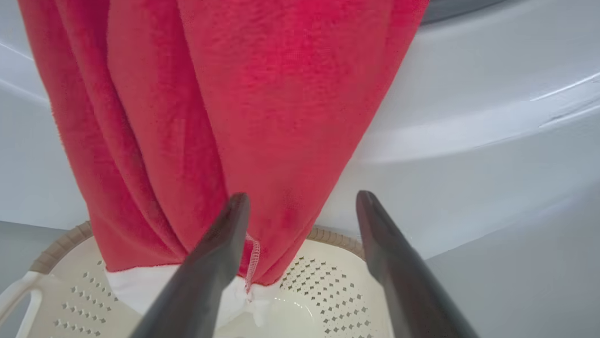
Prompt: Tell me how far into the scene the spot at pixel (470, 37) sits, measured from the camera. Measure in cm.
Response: 15.5 cm.

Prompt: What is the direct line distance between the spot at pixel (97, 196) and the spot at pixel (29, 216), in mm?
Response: 261 mm.

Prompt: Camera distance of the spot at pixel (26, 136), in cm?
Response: 19.8 cm.

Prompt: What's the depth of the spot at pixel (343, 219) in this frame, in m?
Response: 0.300 m.

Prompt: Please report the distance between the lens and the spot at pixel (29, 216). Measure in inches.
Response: 12.4 in.

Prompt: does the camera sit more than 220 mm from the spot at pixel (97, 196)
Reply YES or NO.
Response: NO.

